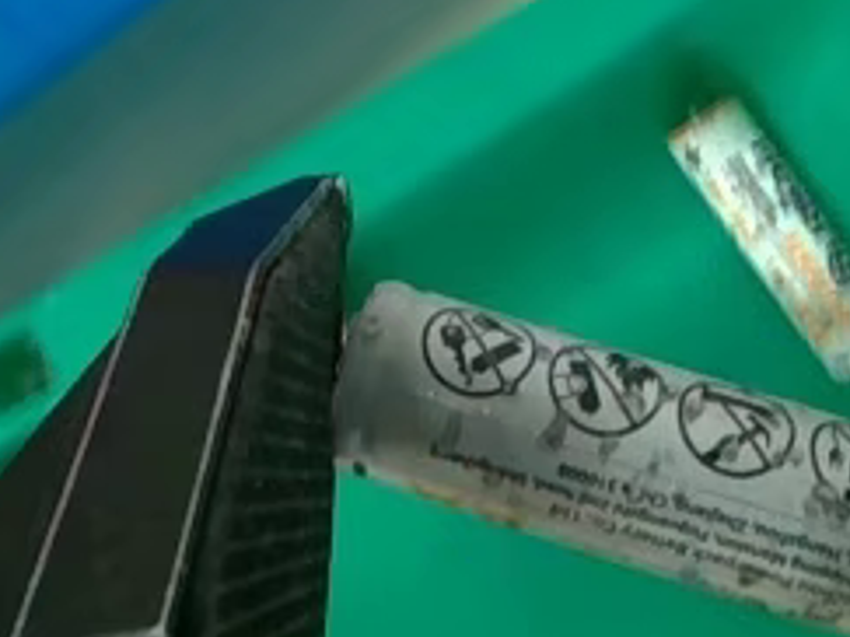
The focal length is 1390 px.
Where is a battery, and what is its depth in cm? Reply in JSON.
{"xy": [694, 477], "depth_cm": 9.6}
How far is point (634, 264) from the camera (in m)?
0.222
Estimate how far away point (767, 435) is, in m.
0.097
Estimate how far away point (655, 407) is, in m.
0.098
